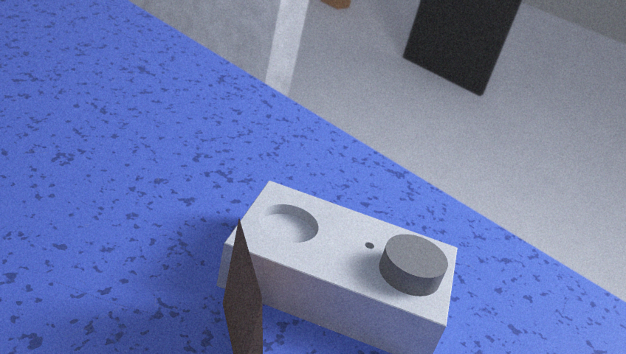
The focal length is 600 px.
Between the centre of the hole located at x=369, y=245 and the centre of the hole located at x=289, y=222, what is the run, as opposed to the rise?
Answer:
5cm
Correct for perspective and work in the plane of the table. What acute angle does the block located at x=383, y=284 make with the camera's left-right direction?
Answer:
17 degrees
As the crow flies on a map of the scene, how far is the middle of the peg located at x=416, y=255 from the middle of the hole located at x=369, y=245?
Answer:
3cm
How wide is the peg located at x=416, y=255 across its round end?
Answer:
4cm
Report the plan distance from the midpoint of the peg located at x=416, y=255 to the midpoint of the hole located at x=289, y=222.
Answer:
8cm
